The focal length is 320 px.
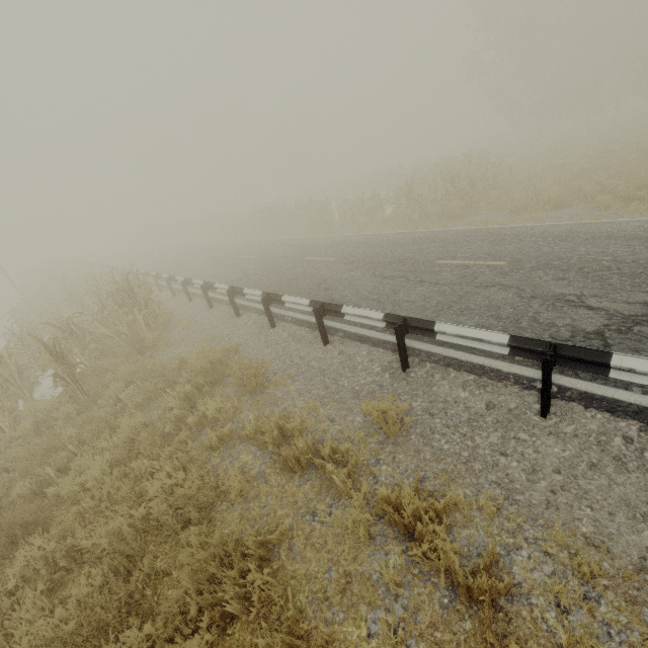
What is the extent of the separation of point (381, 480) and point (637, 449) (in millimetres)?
2636

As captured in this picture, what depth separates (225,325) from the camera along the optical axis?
31.3 feet

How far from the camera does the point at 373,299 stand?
7883 millimetres

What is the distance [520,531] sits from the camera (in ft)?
9.67

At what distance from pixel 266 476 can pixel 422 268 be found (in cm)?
662

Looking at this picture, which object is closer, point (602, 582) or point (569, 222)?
point (602, 582)

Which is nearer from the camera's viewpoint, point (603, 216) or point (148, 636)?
point (148, 636)

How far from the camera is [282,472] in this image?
409 centimetres

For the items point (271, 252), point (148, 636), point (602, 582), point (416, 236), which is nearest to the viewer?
point (602, 582)

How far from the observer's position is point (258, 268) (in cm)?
1374

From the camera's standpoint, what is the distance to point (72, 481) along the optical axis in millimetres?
4957

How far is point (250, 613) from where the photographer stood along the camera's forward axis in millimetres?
2984

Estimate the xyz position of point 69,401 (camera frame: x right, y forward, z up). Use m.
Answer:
(-5.33, 6.78, -1.62)

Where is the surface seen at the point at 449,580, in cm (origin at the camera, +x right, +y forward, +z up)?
(107, 276, -219)

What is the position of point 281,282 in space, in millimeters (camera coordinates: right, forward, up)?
(-1439, 11094, 1404)

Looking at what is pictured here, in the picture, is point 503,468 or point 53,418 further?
point 53,418

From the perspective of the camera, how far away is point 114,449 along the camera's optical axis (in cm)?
521

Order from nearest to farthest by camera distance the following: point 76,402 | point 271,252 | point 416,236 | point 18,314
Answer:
1. point 76,402
2. point 416,236
3. point 271,252
4. point 18,314

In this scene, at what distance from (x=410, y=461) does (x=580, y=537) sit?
1.62m

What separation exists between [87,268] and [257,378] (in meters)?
24.8

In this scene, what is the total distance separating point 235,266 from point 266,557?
13556 mm

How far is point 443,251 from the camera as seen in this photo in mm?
9508
